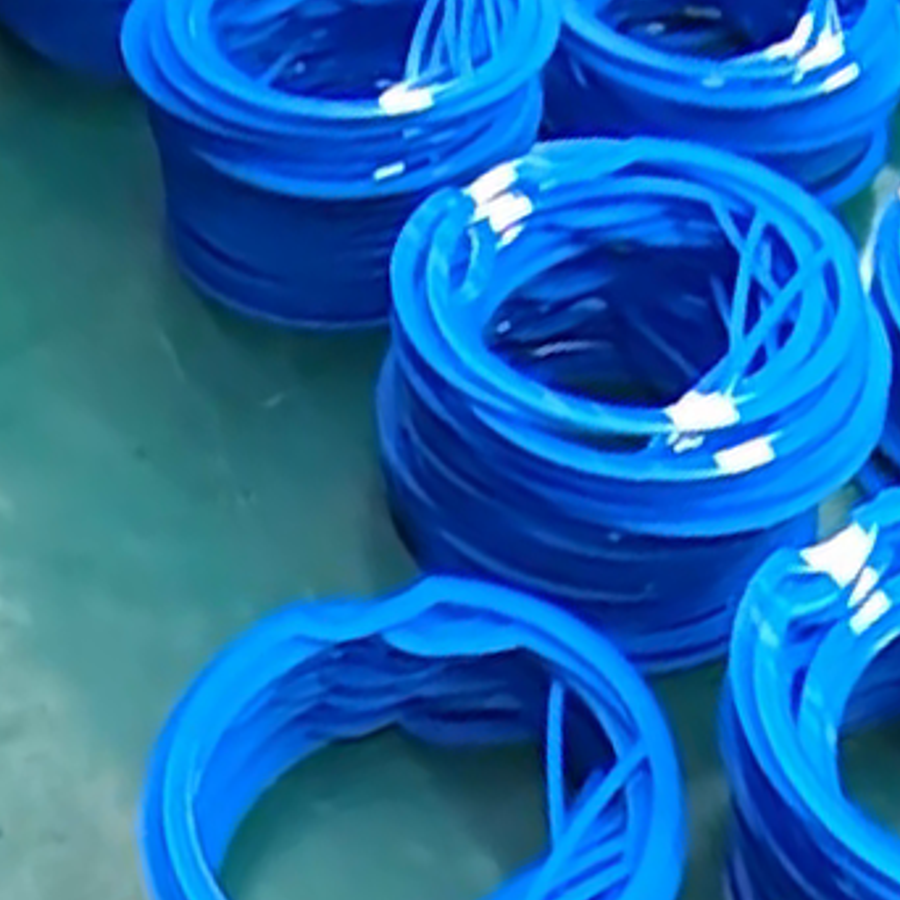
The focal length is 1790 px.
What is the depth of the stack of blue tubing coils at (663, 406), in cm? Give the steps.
Endpoints: (642, 138), (642, 670)
Real span ≈ 12.0 cm
Span in pixels = 670 - 138 = 532 px
Depth = focal length × real span / span in pixels = 1790 × 12.0 / 532 = 40.4 cm
